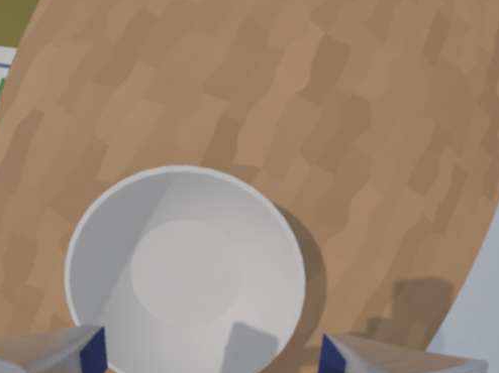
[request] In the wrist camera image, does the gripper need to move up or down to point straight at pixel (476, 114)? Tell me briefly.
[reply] Head up to aim at pixel (476, 114).
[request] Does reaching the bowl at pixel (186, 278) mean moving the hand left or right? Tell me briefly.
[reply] From what I can see, left.
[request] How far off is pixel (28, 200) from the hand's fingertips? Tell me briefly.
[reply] Around 0.166 meters, I'd say.
